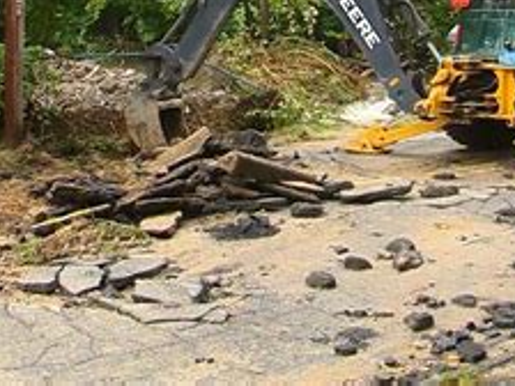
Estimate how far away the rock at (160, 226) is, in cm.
799.2
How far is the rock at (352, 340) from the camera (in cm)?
560.2
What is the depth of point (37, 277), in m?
6.59
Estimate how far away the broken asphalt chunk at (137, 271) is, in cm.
678.7
